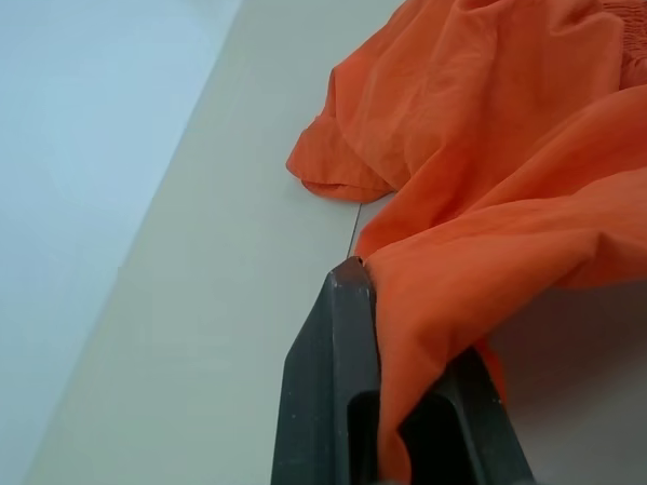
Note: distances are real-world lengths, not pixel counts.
distance the spot at pixel x=621, y=484 to the spot at pixel x=280, y=426: 19.2 centimeters.
the spot at pixel x=453, y=344 depth value: 6.2 centimeters.
farther one between the spot at pixel x=495, y=10 and the spot at pixel x=378, y=333: The spot at pixel x=495, y=10.
measured depth of the spot at pixel x=494, y=313: 6.4 centimeters.
the spot at pixel x=362, y=51 observed depth: 36.7 centimeters.
